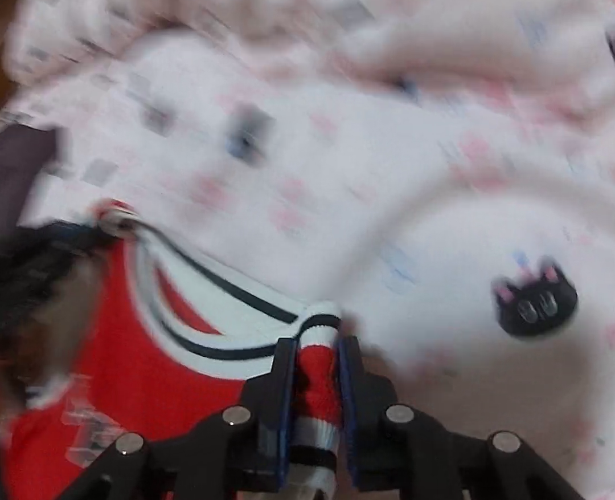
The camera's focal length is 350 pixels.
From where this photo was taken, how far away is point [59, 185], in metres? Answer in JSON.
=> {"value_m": 0.343}
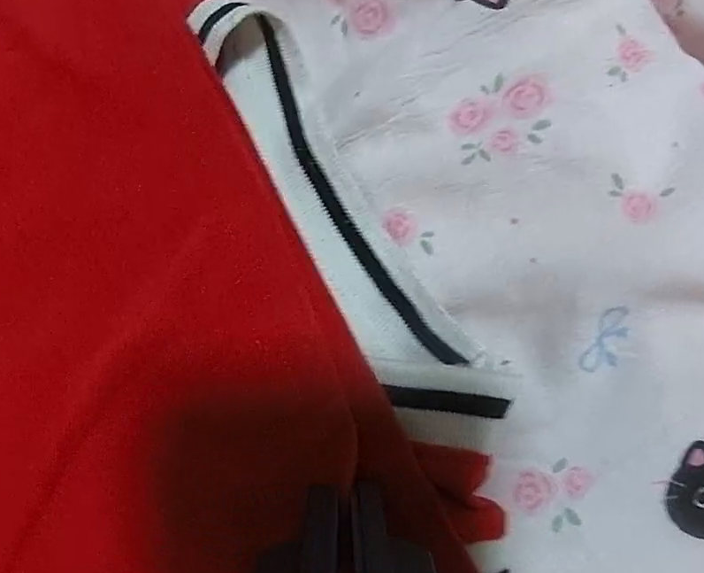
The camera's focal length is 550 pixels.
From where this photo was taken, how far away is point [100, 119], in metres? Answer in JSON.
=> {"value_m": 0.145}
